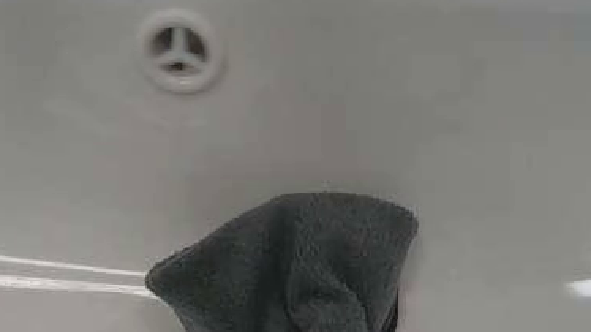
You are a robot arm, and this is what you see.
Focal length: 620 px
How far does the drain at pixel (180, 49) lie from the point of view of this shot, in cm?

approx. 21.0 cm

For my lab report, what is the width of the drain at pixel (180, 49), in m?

approx. 0.028 m

